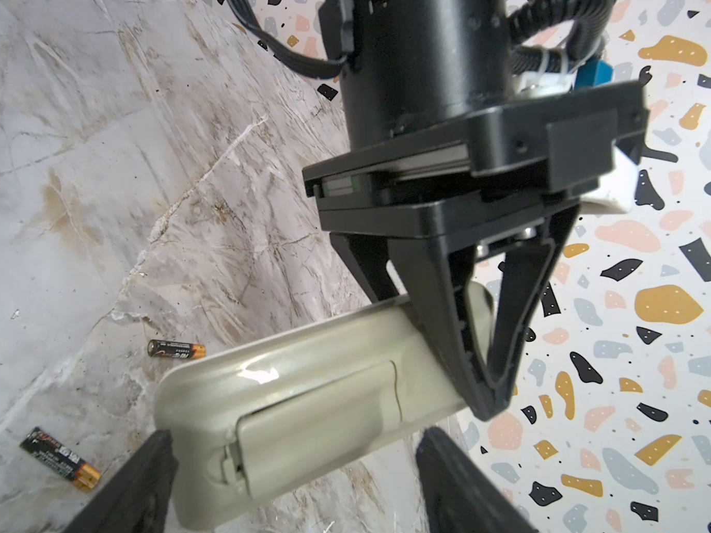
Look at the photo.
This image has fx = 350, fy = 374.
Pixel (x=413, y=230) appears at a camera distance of 106 mm.
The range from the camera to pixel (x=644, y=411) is 590 mm.
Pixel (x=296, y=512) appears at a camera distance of 294 mm.
